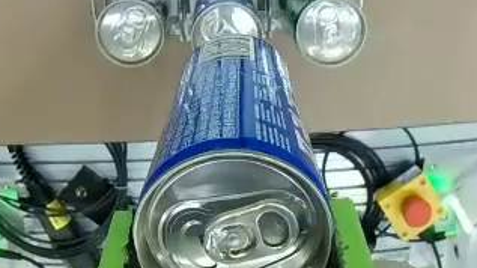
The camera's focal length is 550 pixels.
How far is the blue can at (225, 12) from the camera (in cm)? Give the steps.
Real size: about 4.6 cm
Edge pixels: (192, 17), (255, 8)
Size in the image = sqrt((255 - 192)^2 + (17 - 8)^2) = 64 px
Distance from the camera = focal length * real size / size in the image = 550 * 4.6 / 64 = 39.5 cm
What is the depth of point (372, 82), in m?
0.538
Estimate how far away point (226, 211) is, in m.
0.135
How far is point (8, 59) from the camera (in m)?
0.545
